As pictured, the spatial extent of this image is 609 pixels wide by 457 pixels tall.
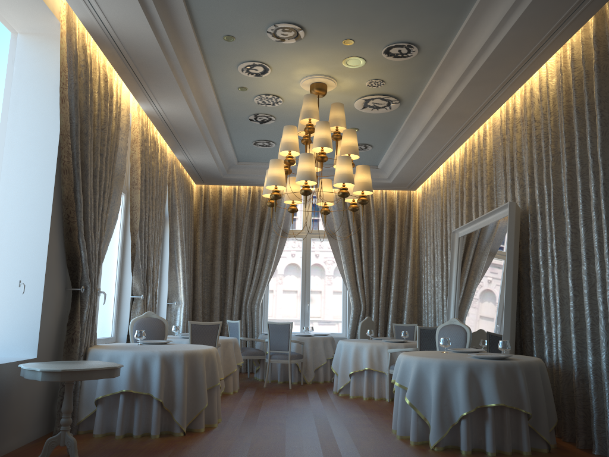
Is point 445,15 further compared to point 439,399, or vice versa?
point 445,15

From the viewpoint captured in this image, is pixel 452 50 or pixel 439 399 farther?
pixel 452 50

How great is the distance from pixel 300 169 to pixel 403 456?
10.7 ft

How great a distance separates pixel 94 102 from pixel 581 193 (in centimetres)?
531

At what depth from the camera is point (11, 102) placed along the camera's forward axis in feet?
17.6

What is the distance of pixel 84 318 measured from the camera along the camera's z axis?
18.1 ft

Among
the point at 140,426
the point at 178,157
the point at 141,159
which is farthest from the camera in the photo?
the point at 178,157

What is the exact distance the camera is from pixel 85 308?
18.3 ft

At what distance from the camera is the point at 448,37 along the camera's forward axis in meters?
5.91

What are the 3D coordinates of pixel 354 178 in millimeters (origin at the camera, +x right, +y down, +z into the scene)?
(643, -636, 6752)

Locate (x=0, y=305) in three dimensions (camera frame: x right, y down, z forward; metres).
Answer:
(-2.90, 0.74, 5.04)

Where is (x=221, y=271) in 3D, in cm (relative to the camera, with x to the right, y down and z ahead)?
(-184, 96, 1171)

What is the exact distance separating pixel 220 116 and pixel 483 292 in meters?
4.70

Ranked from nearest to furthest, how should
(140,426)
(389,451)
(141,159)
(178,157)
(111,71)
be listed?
(389,451) → (140,426) → (111,71) → (141,159) → (178,157)

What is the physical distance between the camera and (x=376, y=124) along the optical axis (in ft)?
28.2

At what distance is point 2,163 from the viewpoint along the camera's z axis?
5.27m

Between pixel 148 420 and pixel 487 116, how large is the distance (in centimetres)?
587

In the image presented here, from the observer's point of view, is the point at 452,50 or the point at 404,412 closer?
the point at 404,412

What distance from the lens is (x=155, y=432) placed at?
5174 millimetres

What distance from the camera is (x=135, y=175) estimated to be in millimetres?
7605

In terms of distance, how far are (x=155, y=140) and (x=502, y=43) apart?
17.6 ft

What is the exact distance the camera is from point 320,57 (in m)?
6.42

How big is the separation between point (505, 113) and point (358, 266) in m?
5.19
